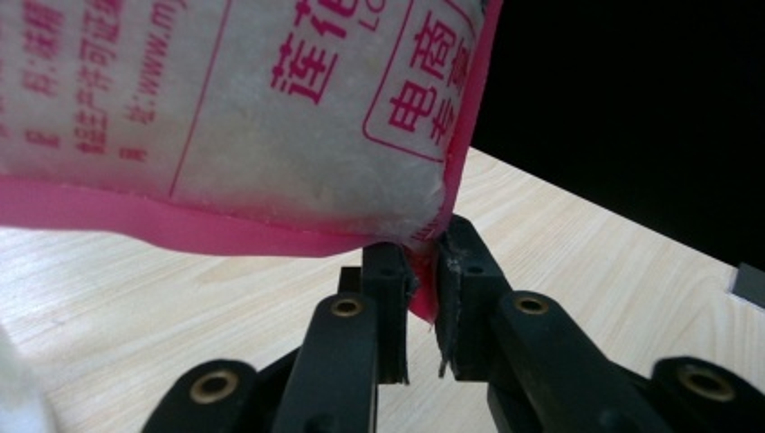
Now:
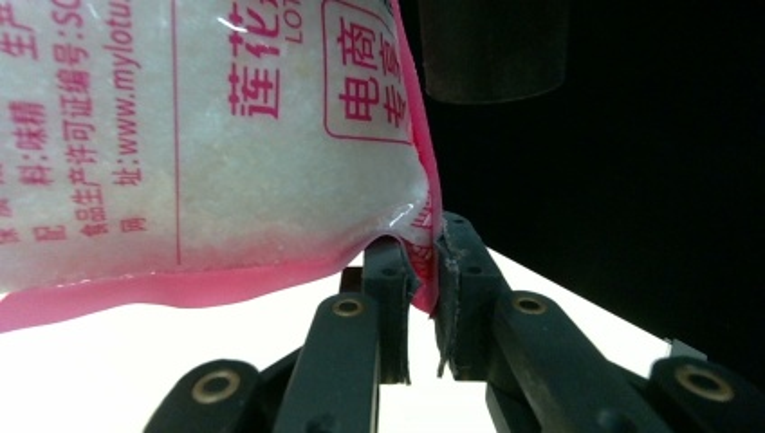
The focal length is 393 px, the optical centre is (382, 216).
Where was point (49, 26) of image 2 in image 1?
out of view
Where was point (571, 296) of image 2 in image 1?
[623, 223]
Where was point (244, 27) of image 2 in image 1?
out of view
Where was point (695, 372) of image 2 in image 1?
on the gripper
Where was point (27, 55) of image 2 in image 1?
out of view
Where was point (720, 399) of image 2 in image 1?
on the gripper
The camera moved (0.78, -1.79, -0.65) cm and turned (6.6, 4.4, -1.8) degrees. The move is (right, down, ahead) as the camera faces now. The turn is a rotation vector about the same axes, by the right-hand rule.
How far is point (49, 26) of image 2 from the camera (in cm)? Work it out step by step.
Same point in image 1: out of view, so can't triangulate
Depth by eye ~ 6.9 cm
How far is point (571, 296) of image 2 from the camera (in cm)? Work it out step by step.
Same point in image 1: (623, 223)
Lens distortion: small
With the camera's turn undone = (623, 223) rotated by (-6.6, -4.4, 1.8) degrees = (584, 274)
Parallax in y = 274 - 296 = -22 px
Pixels from centre = 274 - 216 = 58 px
Depth = (focal length * move down - pixels from centre * move ahead) / parallax = (393 * (-1.79) - 58 * (-0.65)) / (-22) = (-703.47 - (-37.7)) / (-22) = -665.77 / (-22) = 30.3 cm
